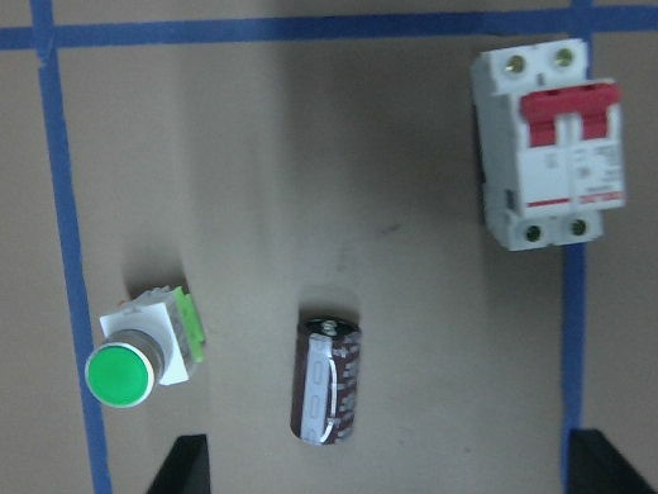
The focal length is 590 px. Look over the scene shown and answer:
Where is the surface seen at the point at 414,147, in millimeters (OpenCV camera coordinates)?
(39, -46, 268)

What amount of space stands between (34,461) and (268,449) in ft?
0.407

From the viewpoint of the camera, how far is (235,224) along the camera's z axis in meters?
0.281

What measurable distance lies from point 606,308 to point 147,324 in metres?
0.215

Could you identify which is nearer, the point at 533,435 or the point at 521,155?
the point at 521,155

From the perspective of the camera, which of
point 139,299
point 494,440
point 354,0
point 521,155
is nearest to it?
point 521,155

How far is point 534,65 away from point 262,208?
0.135 metres

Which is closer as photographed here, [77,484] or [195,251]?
[195,251]

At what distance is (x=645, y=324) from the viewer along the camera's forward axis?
0.281 metres

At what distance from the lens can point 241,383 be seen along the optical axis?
29.8 cm

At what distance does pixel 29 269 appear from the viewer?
28.9 cm

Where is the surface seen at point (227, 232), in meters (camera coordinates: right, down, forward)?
(-0.049, -0.007, 0.282)

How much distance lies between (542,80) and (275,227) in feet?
0.441

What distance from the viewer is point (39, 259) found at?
288 mm

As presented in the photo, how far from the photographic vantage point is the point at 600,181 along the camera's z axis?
231 mm

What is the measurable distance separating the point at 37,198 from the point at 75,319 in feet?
0.204

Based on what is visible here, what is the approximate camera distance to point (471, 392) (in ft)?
0.960

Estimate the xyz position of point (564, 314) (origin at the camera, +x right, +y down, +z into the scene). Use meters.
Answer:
(0.114, 0.033, 0.282)

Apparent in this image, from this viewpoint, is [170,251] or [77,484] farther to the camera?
[77,484]

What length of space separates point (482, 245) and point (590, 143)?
70mm

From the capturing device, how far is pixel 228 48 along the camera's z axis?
263 millimetres

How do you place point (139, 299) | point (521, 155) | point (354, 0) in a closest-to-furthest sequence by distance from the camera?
point (521, 155)
point (354, 0)
point (139, 299)

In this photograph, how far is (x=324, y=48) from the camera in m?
0.261
